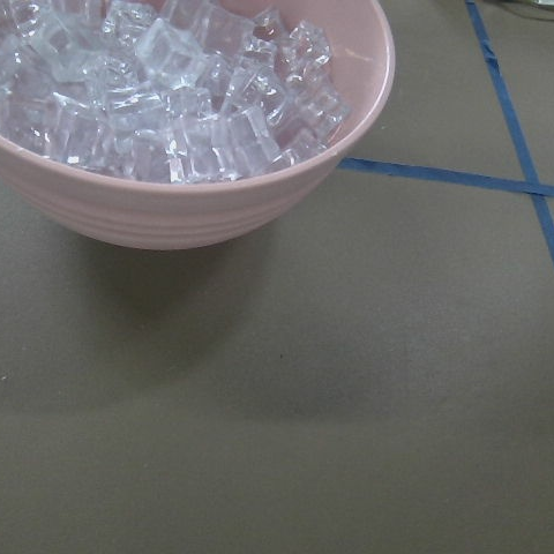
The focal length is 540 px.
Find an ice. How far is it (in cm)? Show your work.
Pixel: (170, 52)
Opposite edges: (140, 39), (201, 73)
Size in pixels = sqrt((201 - 140)^2 + (73 - 39)^2) = 70 px
Physical size: about 3.2 cm
Distance from the camera = focal length * physical size / size in pixels = 540 * 3.2 / 70 = 24.7 cm
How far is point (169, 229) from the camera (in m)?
0.202
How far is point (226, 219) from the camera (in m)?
0.203
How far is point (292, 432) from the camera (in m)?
0.242
